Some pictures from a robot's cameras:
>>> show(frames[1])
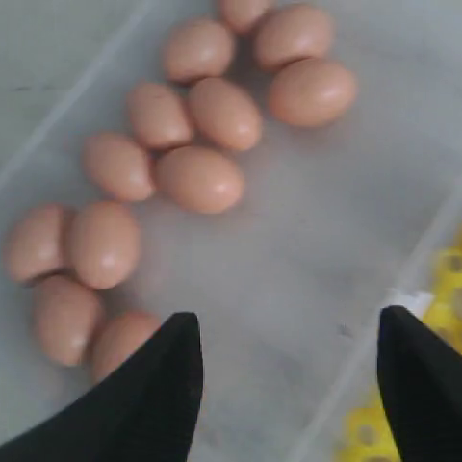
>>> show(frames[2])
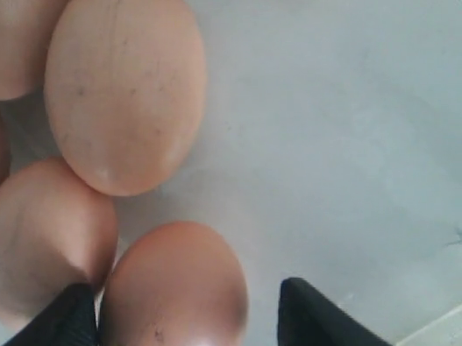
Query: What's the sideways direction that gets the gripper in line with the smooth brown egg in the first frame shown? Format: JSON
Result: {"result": "left"}
